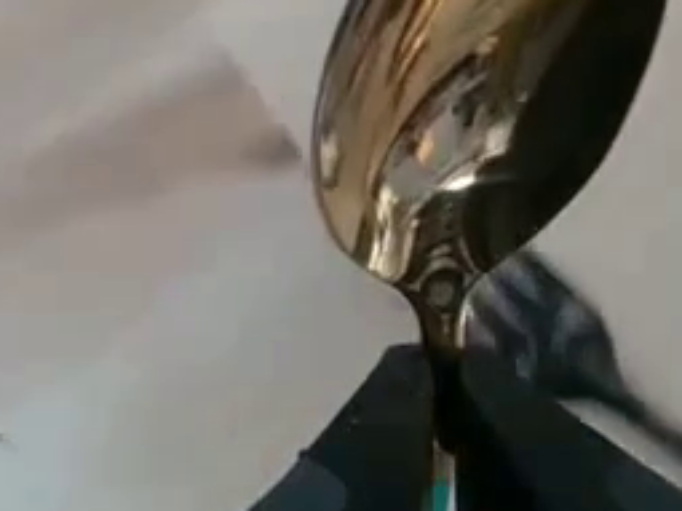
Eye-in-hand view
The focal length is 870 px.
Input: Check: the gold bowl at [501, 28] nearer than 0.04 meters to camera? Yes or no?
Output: no
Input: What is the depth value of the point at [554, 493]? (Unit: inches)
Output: It's roughly 2.7 inches from the lens.
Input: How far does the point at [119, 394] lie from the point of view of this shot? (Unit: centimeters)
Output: It's roughly 17.6 centimeters from the lens.
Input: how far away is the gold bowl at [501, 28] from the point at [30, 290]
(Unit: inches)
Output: My estimate is 4.6 inches.
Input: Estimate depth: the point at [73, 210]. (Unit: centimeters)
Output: It's 17.7 centimeters away.
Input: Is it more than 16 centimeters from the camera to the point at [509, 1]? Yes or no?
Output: no
